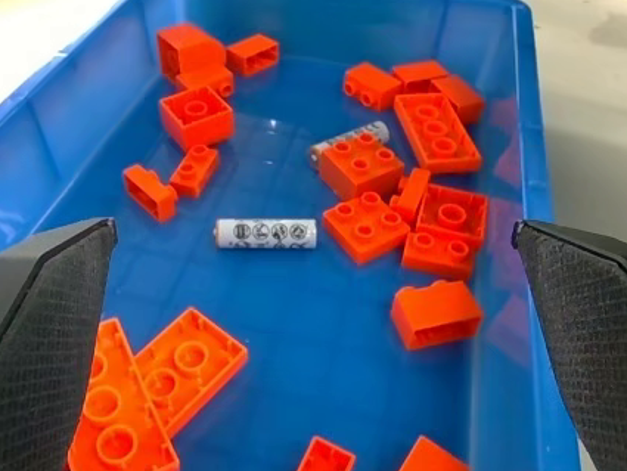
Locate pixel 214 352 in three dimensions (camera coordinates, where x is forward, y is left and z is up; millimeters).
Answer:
(218, 37, -44)

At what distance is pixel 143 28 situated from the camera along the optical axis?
33.3 cm

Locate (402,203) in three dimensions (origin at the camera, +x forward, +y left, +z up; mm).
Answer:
(272, -40, 15)

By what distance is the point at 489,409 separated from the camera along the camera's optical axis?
0.204 m

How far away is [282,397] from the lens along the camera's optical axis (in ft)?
0.718

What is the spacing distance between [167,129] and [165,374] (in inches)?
5.87

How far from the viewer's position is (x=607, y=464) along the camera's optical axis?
8.2 centimetres

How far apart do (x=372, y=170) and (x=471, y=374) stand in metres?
0.105

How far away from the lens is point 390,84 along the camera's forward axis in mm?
339

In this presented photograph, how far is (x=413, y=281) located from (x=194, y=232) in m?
0.102

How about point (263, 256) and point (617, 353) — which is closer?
point (617, 353)

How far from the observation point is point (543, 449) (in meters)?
0.155

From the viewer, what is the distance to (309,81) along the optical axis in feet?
1.189

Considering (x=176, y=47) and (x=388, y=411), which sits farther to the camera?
(x=176, y=47)

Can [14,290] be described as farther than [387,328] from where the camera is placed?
No

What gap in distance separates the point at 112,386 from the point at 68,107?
5.77 inches

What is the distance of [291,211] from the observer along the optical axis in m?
0.284

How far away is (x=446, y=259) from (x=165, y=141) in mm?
160

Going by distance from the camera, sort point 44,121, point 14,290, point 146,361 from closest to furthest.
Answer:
point 14,290
point 146,361
point 44,121

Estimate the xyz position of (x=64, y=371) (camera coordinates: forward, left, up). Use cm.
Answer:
(7.5, 3.3, -1.8)

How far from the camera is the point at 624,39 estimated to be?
1.500ft

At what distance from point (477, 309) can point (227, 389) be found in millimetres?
101

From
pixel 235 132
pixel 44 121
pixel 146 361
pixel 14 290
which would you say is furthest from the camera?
pixel 235 132
